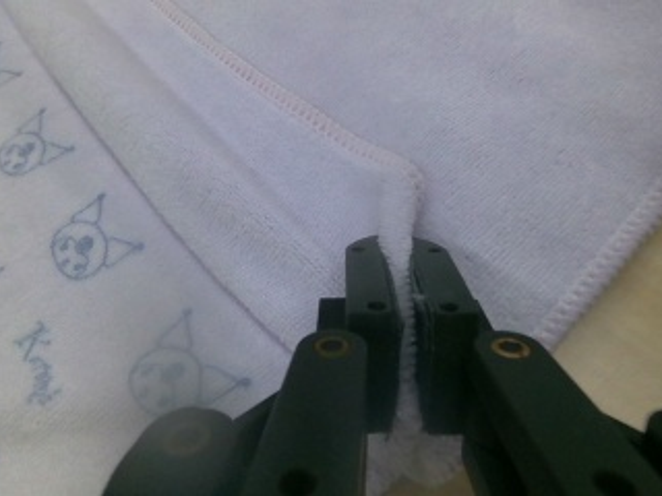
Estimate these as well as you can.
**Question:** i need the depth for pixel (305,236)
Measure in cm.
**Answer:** 12.0 cm

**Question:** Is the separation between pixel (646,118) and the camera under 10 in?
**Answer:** Yep

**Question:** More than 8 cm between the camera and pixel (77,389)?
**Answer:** Yep

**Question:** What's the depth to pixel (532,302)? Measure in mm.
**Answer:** 96 mm

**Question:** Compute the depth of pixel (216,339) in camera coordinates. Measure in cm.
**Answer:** 11.6 cm

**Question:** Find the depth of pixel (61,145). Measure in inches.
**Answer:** 6.9 in

